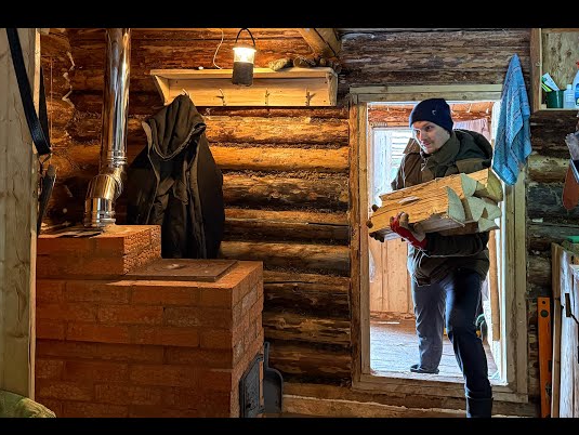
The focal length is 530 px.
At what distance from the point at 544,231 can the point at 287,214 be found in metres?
2.01

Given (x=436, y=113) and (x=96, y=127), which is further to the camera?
(x=96, y=127)

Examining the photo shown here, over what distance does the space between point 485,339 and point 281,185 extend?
3.71 meters

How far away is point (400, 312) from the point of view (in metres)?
7.40

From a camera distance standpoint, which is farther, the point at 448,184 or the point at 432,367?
the point at 432,367

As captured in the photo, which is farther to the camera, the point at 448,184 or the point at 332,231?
the point at 332,231

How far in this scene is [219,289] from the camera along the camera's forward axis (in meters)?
2.76

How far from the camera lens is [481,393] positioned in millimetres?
3382

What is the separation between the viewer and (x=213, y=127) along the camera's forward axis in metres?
4.42

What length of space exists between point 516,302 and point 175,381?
108 inches

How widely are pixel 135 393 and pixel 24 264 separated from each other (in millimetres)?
1301

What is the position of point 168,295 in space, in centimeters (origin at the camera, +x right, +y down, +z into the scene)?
(-64, 42, 278)

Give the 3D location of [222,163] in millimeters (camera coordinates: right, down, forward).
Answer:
(-558, -445, 4393)

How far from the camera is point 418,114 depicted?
11.7ft

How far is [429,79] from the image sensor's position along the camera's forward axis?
13.8 ft

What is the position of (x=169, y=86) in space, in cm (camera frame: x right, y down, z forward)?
(-99, -108, 436)

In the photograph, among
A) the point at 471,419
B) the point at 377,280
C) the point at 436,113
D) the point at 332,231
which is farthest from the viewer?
the point at 377,280

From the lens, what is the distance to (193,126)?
12.9 ft

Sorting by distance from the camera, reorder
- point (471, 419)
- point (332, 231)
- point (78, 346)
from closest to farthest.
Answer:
point (471, 419)
point (78, 346)
point (332, 231)

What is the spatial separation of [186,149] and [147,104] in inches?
30.8

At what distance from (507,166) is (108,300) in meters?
2.96

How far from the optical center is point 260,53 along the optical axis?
14.2ft

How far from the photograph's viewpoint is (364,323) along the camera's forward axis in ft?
14.2
